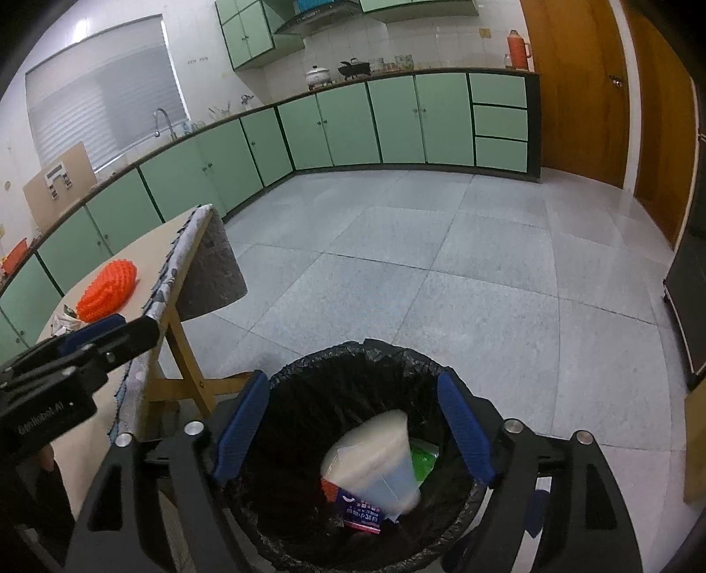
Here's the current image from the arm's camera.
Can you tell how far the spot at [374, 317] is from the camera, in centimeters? 85.2 cm.
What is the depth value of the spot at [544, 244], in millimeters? 936 mm.
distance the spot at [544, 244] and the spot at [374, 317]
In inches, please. 31.9 in.
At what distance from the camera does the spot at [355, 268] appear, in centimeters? 105.8 cm.
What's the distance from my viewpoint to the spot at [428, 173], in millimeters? 1721 mm.
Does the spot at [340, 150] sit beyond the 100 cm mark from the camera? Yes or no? Yes.
